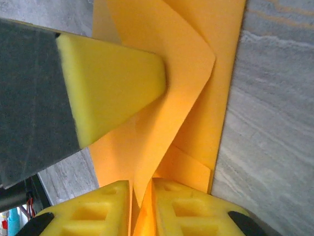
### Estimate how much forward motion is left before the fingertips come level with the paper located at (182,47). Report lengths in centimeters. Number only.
0.9

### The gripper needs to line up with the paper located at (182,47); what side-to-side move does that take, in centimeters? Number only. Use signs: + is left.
-1.5

